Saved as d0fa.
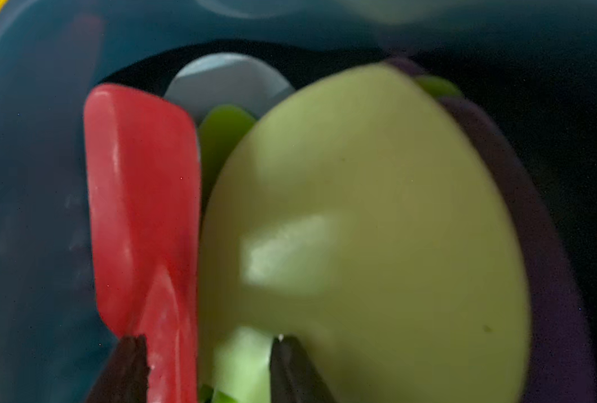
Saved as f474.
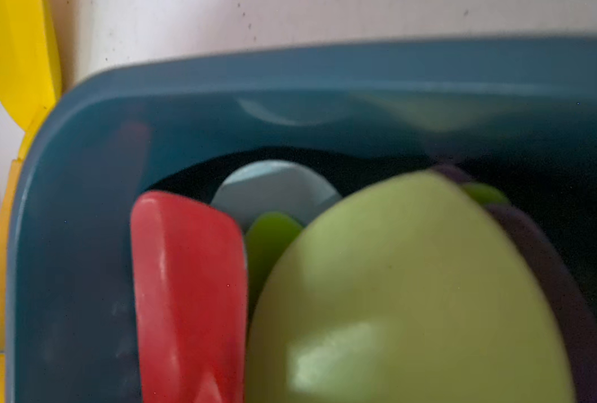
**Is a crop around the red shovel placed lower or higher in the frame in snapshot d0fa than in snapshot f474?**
higher

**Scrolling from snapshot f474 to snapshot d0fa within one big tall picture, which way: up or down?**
down

